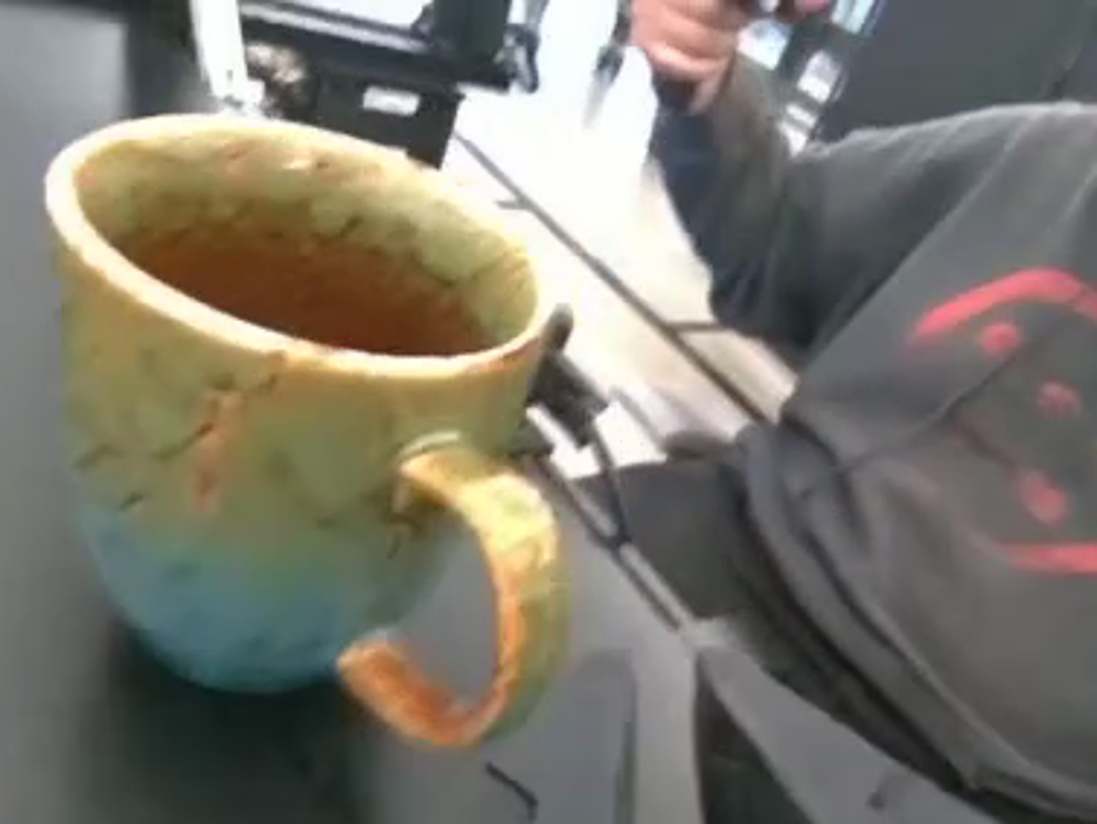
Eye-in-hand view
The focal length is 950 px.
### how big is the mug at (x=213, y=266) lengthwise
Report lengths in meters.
Roughly 0.131 meters.

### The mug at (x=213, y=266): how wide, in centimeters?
Around 8.7 centimeters across.

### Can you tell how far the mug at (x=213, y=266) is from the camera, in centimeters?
About 22.5 centimeters from the camera.

